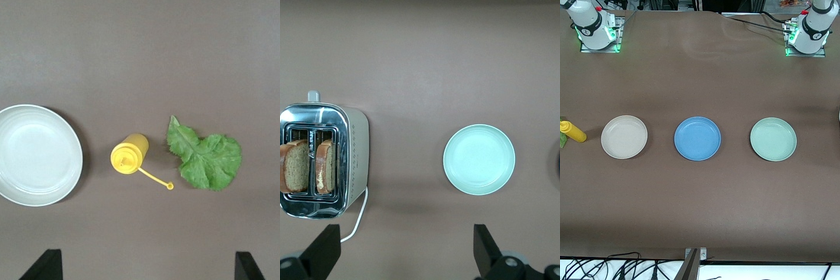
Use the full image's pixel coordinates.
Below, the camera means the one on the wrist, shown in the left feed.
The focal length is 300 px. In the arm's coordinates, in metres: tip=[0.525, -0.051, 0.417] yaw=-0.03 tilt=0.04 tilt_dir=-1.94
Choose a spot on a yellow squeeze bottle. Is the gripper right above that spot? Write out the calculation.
Yellow squeeze bottle: at (129, 155)
Where the gripper would land: (165, 148)
Offset right in the image ≈ -0.049 m
Offset up in the image ≈ 0.013 m, after correcting for the viewing angle (in raw pixels, the point is below the landing spot)
Image right, in the arm's axes = (cos(yaw), sin(yaw)) = (cos(-0.03), sin(-0.03)) = (1.000, -0.030)
Image up, in the arm's axes = (-sin(yaw), cos(yaw)) = (0.030, 1.000)
Move = offset right × image right + offset up × image up = -0.049 × (1.000, -0.030) + 0.013 × (0.030, 1.000) = (-0.049, 0.014) m
New position = tip + move = (0.525, -0.051) + (-0.049, 0.014) = (0.476, -0.037) m
Length of the move = √((-0.049)² + 0.014²) = 0.051 m
Lined up (within 0.02 m)? 0.051 ≥ 0.02, so no
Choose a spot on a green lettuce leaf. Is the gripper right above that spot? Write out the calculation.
Green lettuce leaf: at (207, 160)
Where the gripper would land: (165, 148)
Offset right in the image ≈ 0.079 m
Offset up in the image ≈ -0.022 m
Image right, in the arm's axes = (cos(yaw), sin(yaw)) = (cos(-0.03), sin(-0.03)) = (1.000, -0.030)
Image up, in the arm's axes = (-sin(yaw), cos(yaw)) = (0.030, 1.000)
Move = offset right × image right + offset up × image up = 0.079 × (1.000, -0.030) + (-0.022) × (0.030, 1.000) = (0.078, -0.024) m
New position = tip + move = (0.525, -0.051) + (0.078, -0.024) = (0.603, -0.075) m
Length of the move = √(0.078² + (-0.024)²) = 0.082 m
Lined up (within 0.02 m)? 0.082 ≥ 0.02, so no
